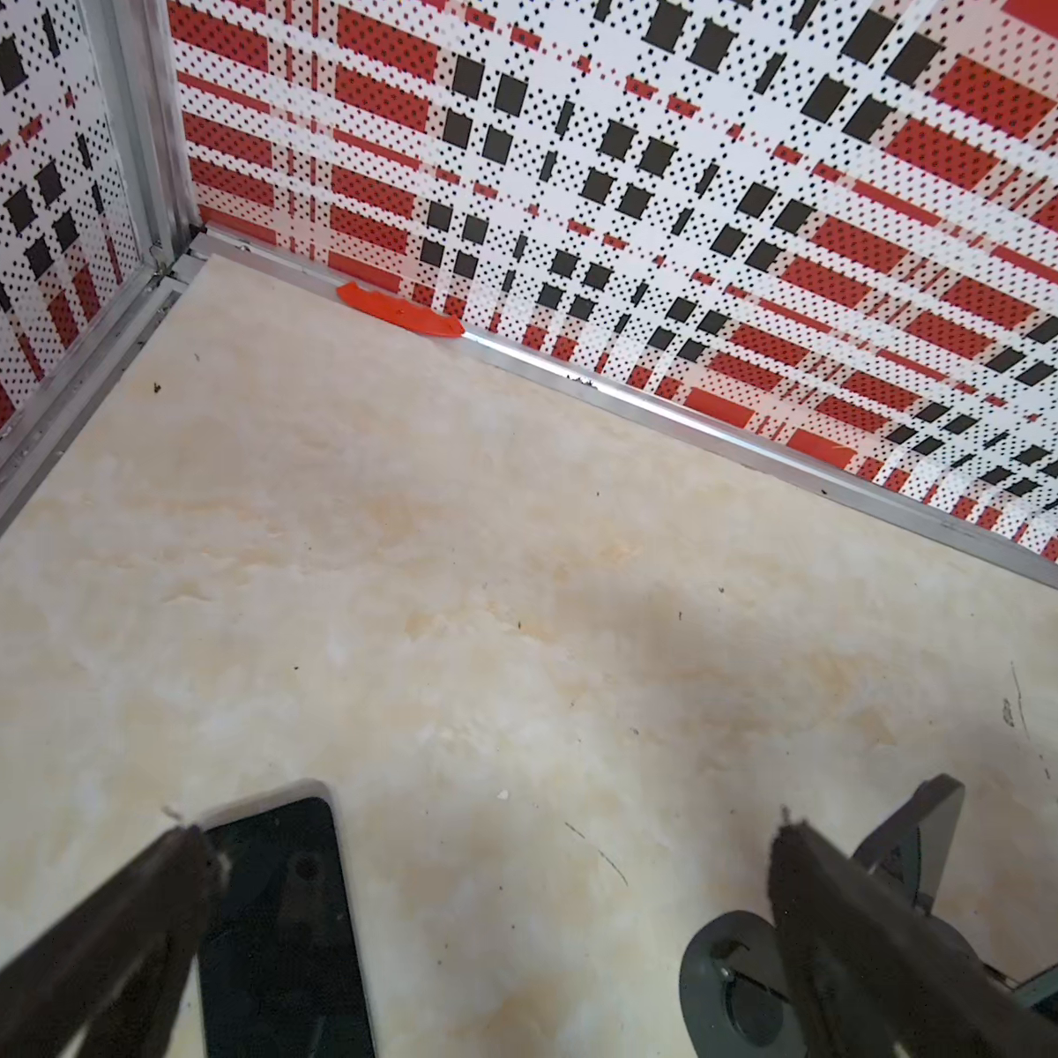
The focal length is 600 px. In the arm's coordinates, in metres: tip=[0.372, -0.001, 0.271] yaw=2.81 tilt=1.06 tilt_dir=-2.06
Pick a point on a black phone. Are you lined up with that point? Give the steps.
Black phone: at (278, 957)
Spot straight below the gripper: (348, 914)
Gap right in the image ≈ -0.031 m
Gap up in the image ≈ -0.016 m
Image right, in the arm's axes = (cos(yaw), sin(yaw)) = (cos(2.81), sin(2.81)) = (-0.946, 0.326)
Image up, in the arm's axes = (-sin(yaw), cos(yaw)) = (-0.326, -0.946)
Move = gap right · image right + gap up · image up = -0.031 · (-0.946, 0.326) + (-0.016) · (-0.326, -0.946) = (0.035, 0.005) m
Goal = tip + move = (0.372, -0.001) + (0.035, 0.005) = (0.407, 0.004) m
Length of the move = √(0.035² + 0.005²) = 0.035 m
Lined up (within 0.02 m)? 0.035 ≥ 0.02, so no
